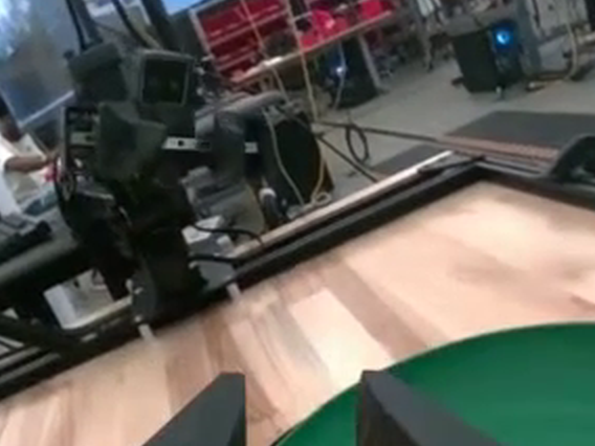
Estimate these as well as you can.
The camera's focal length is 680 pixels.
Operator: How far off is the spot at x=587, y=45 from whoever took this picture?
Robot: about 464.1 centimetres
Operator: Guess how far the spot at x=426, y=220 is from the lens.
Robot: about 75.1 centimetres
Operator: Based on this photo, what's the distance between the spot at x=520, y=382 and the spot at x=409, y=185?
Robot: about 49.0 centimetres
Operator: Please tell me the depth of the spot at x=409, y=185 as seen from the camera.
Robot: about 85.1 centimetres
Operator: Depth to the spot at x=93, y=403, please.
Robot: about 62.4 centimetres
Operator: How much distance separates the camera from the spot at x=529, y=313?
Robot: about 48.9 centimetres
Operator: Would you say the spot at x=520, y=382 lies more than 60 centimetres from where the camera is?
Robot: no
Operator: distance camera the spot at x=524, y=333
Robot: about 39.1 centimetres
